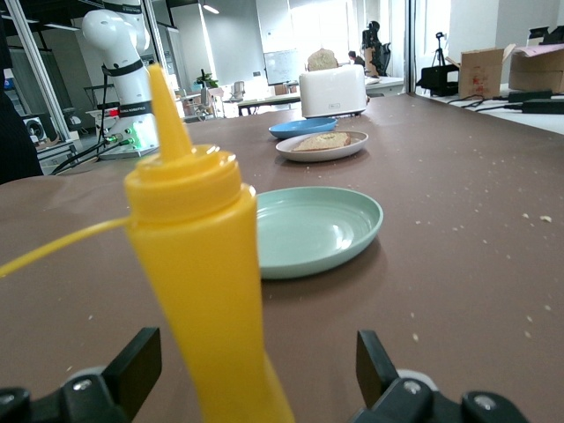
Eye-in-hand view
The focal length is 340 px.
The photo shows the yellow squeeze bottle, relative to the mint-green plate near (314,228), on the left.
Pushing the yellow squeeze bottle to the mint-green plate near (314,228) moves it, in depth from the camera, farther
